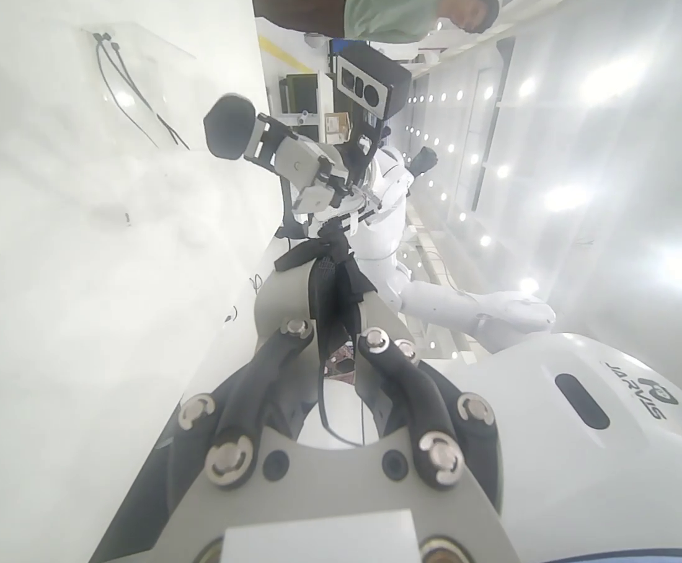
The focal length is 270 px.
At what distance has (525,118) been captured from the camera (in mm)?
4597

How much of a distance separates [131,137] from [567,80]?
19.142 feet

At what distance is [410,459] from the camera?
0.204ft

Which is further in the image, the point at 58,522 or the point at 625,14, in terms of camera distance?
the point at 625,14

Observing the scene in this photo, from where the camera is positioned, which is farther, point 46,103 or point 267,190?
point 267,190

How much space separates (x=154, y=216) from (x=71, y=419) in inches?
7.39

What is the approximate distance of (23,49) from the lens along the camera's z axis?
0.174 meters

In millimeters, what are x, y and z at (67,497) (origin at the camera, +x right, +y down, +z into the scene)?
(-203, 160, 216)

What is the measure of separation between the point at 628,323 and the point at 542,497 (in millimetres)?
5195

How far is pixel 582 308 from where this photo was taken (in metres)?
4.379

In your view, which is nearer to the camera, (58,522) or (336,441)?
(58,522)

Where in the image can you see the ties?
(137, 95)

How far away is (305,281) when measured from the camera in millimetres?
114

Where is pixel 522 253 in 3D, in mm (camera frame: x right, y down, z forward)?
(3320, -531, 4999)

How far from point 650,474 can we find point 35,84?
595mm

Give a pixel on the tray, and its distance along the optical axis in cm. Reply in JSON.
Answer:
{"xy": [165, 55], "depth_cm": 30.0}

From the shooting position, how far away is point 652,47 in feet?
10.150

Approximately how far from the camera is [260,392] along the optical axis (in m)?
0.076

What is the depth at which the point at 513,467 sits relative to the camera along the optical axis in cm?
31.9
